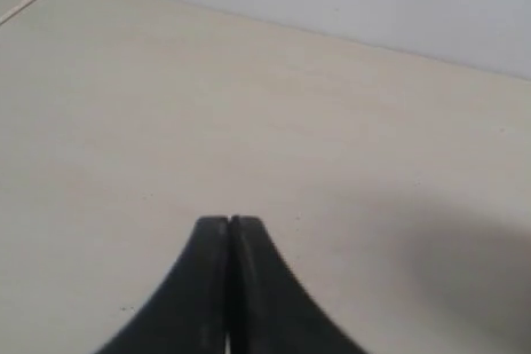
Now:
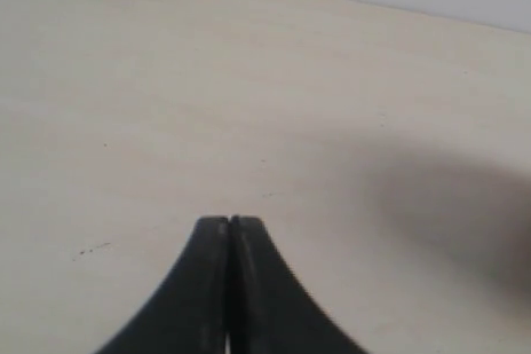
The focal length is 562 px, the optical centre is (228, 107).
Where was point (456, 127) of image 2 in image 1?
[492, 191]
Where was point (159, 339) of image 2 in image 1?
on the gripper
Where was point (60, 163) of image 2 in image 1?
[101, 214]
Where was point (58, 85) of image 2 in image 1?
[102, 133]
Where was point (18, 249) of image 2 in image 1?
[61, 302]
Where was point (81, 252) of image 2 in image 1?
[120, 308]
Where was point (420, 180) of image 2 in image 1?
[455, 247]
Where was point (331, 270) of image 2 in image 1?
[362, 341]
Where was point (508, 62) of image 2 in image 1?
out of view
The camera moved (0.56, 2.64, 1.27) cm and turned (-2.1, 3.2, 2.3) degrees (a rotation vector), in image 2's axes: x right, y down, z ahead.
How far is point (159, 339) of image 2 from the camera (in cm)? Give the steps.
In image 1: it moves with the camera, so can't triangulate
Depth ≈ 7.2 cm
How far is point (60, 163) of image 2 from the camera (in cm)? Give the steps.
In image 1: (101, 214)
Lens distortion: small
Corrected for the turn = (101, 214) rotated by (2.1, -3.2, -2.3) degrees = (73, 200)
Shift in y = 200 - 163 = 37 px
Pixels from centre = 200 - 107 = 93 px
Depth = (focal length · move down - pixels from centre · move ahead) / shift = (562 · 2.64 - 93 · 1.27) / 37 = (1483.68 - 118.11) / 37 = 1365.57 / 37 = 36.9 cm
